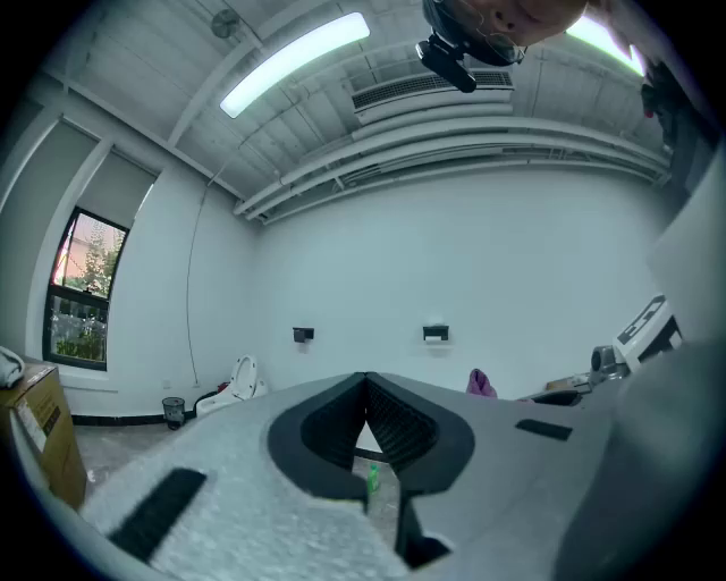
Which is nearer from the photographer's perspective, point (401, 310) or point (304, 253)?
point (401, 310)

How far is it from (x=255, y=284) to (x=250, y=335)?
2.173 feet

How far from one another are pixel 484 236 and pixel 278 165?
232.4 cm

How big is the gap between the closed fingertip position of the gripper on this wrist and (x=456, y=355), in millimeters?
1238

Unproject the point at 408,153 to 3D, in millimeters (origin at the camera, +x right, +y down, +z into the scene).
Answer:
(411, -1206, 1264)

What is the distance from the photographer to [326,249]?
1725 mm

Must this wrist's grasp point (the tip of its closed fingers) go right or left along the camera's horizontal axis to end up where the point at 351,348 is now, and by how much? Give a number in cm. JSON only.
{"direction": "left", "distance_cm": 10.5}

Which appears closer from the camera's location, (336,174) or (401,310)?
(401,310)

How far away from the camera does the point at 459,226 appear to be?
4.194 ft

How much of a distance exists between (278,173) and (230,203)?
96.1cm

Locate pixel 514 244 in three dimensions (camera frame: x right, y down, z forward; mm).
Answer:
(1213, -355, 1081)

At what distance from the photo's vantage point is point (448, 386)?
1.036m

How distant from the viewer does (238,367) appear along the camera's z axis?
53.66 inches

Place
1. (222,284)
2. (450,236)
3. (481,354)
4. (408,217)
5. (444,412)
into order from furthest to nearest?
1. (222,284)
2. (408,217)
3. (450,236)
4. (481,354)
5. (444,412)

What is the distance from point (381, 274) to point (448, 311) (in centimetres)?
61.1

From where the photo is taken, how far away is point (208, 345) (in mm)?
1461

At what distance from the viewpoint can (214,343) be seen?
153.8cm

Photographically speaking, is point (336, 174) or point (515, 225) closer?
point (515, 225)

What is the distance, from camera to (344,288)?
152.9cm

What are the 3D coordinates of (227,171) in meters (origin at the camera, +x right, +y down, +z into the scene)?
(-1.696, -1.469, 1.556)

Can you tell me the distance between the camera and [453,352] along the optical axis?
1087 millimetres

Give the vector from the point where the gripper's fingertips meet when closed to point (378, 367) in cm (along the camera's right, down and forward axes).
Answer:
(11.2, 55.3, 114.0)

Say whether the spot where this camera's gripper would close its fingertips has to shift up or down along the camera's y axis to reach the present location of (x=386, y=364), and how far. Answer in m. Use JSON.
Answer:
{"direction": "down", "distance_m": 0.528}

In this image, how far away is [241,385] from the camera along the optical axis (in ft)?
4.174

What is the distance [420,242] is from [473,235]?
1.471ft

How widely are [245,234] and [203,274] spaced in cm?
82.5

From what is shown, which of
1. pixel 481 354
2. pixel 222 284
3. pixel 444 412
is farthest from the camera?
pixel 222 284
